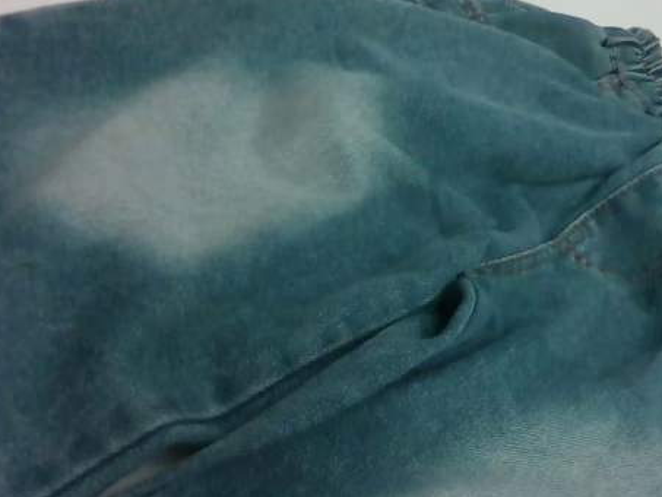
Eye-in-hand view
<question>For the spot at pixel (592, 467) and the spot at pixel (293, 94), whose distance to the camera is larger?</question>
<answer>the spot at pixel (293, 94)</answer>
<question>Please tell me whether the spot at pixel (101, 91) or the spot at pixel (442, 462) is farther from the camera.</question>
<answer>the spot at pixel (101, 91)</answer>
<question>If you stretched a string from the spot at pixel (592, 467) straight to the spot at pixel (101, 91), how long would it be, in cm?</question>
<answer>roughly 23.6 centimeters</answer>
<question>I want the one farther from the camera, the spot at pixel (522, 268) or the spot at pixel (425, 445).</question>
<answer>the spot at pixel (522, 268)</answer>
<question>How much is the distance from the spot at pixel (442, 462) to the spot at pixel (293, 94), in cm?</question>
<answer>roughly 17.2 centimeters</answer>
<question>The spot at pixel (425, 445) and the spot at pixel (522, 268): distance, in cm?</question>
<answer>roughly 10.4 centimeters</answer>
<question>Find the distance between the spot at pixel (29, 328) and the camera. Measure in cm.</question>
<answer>roughly 26.2 centimeters</answer>
